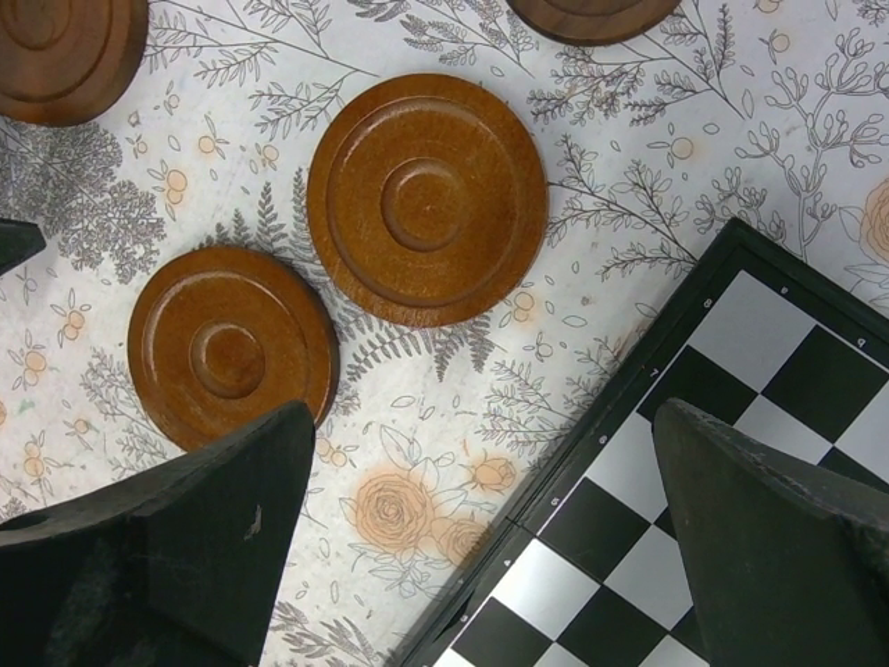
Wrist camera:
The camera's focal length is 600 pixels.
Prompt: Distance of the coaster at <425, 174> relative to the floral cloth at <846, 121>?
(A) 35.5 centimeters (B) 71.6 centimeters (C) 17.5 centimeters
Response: C

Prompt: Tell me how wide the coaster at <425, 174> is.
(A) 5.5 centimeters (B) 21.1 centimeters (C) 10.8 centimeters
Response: C

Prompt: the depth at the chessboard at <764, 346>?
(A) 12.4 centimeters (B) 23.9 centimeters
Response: B

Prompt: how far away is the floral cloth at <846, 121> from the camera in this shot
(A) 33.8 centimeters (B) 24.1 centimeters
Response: B

